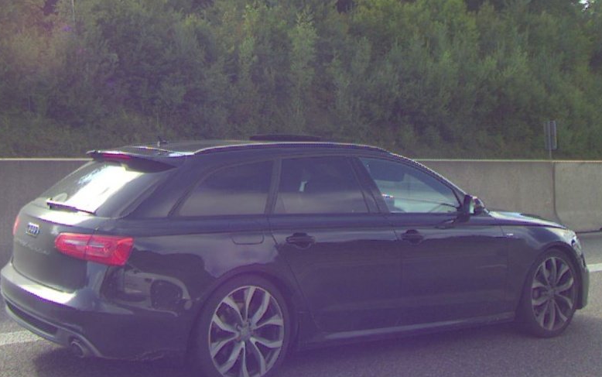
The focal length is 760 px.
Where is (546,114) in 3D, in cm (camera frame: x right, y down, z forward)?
(1553, -474, 5305)

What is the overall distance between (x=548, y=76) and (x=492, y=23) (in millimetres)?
5757

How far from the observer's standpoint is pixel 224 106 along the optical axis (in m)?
36.6

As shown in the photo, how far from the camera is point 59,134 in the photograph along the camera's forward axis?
2947cm

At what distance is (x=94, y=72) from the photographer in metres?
31.7

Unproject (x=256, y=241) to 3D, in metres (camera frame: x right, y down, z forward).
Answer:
(-0.27, 0.30, 4.53)

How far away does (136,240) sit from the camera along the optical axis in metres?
4.13

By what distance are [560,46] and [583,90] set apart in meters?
5.85

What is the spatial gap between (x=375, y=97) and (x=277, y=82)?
5.33 m

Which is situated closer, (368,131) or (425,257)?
(425,257)

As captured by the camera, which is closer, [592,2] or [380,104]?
[380,104]

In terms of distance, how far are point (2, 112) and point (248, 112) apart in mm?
12351

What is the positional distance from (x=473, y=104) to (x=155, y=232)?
44.3 metres

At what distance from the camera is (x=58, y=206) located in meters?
4.25

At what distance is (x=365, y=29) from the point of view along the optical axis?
48.3 meters

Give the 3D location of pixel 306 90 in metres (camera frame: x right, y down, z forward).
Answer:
(0.18, -4.91, 39.93)

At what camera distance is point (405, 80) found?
143ft

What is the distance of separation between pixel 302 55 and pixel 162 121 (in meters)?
8.75

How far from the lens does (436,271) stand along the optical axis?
547 centimetres

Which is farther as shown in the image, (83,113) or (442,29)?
(442,29)

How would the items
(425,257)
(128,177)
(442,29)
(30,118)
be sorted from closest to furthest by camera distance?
(128,177)
(425,257)
(30,118)
(442,29)

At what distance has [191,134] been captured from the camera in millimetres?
34137

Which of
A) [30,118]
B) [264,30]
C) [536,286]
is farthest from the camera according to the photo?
[264,30]
